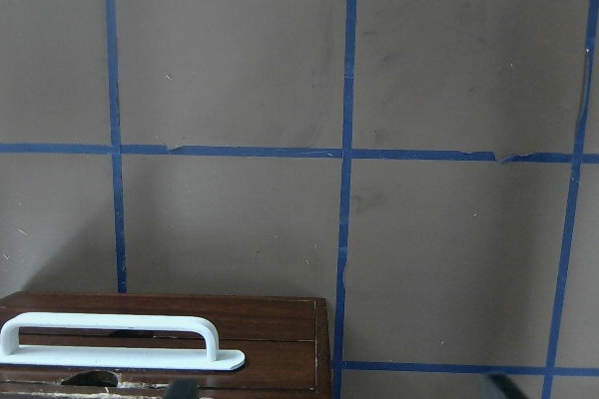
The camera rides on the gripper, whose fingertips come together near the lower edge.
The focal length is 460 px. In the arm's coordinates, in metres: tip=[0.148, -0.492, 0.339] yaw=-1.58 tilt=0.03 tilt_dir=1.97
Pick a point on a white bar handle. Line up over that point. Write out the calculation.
White bar handle: at (203, 326)
Where the gripper would land: (323, 236)
Error right in the picture ≈ -0.093 m
Error up in the picture ≈ -0.041 m
Picture right, in the arm's axes = (cos(yaw), sin(yaw)) = (cos(-1.58), sin(-1.58)) = (-0.009, -1.000)
Picture up, in the arm's axes = (-sin(yaw), cos(yaw)) = (1.000, -0.009)
Move = error right * picture right + error up * picture up = -0.093 * (-0.009, -1.000) + (-0.041) * (1.000, -0.009) = (-0.040, 0.093) m
Target = tip + move = (0.148, -0.492) + (-0.040, 0.093) = (0.108, -0.399) m
Distance to move = sqrt((-0.040)^2 + 0.093^2) = 0.101 m
Lined up before the move (within 0.02 m)? 0.101 >= 0.02, so no
